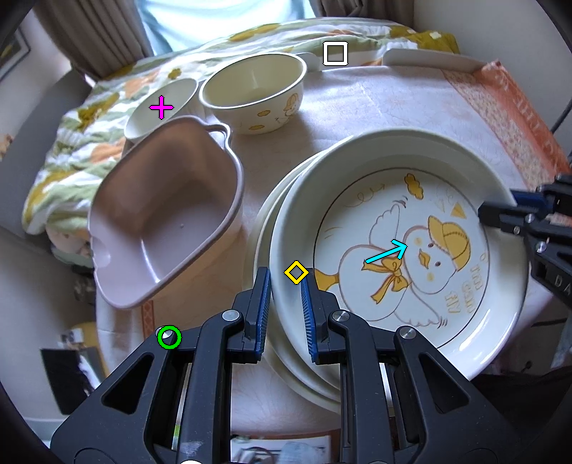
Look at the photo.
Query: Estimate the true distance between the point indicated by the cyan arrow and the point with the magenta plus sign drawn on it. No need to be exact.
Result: 13 in
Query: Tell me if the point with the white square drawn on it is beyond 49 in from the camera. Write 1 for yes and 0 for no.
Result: 0
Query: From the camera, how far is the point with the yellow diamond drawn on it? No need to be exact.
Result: 5 in
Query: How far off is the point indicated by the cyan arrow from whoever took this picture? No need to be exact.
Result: 5 in
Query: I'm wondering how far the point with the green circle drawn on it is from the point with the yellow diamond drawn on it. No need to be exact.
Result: 3 in
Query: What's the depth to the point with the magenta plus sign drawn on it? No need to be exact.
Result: 10 in
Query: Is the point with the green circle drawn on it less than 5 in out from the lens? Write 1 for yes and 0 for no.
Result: 1
